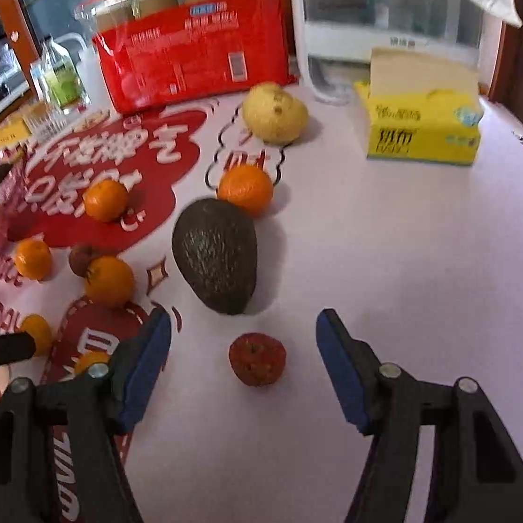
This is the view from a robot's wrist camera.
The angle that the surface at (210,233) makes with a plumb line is 75 degrees.
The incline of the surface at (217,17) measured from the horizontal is 84 degrees.
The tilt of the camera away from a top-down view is 33 degrees.
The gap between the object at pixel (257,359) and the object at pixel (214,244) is 18 mm.
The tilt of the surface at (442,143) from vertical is 1 degree.
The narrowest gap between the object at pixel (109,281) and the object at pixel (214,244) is 39 mm.
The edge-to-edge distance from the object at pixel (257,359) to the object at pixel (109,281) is 86 mm.
